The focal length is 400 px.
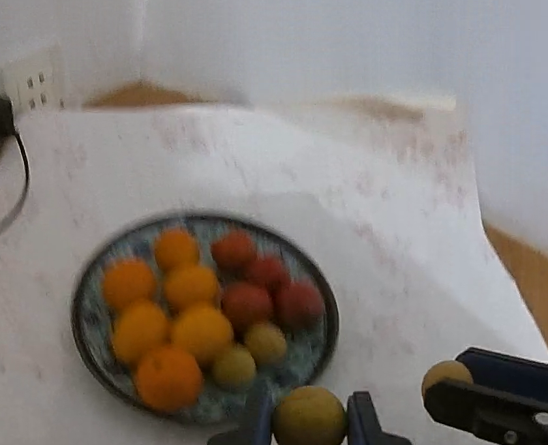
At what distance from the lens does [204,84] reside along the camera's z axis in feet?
1.757

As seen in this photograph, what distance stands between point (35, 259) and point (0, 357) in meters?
0.089

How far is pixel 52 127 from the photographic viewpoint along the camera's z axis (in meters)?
0.362

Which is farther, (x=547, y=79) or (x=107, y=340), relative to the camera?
(x=547, y=79)

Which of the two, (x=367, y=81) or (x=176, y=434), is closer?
(x=176, y=434)

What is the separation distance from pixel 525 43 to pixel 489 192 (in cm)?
18.7

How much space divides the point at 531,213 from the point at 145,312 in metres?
0.432

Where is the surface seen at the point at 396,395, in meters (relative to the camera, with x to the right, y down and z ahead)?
(0.083, 0.115, 0.242)

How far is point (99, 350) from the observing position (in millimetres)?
218

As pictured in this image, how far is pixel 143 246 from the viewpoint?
0.959 feet

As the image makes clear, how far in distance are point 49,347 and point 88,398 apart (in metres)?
0.047

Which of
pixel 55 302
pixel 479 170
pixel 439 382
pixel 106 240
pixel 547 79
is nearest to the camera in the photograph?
pixel 439 382

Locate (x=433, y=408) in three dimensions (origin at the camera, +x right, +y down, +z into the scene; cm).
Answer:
(5.9, 6.7, 12.7)

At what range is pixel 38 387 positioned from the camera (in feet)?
0.650

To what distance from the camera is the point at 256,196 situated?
15.10 inches

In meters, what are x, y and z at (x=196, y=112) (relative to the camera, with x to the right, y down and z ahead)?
(-0.091, -0.132, 0.456)

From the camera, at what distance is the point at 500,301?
0.338 m

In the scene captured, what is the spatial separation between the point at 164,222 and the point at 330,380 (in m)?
0.173

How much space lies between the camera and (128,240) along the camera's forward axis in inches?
11.36

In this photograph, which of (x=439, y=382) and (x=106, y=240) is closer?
(x=439, y=382)

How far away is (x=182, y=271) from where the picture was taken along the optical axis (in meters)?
0.250

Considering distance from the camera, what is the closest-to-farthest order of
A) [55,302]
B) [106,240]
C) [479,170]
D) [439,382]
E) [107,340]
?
[439,382]
[107,340]
[55,302]
[106,240]
[479,170]

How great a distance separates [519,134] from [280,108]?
0.288 m
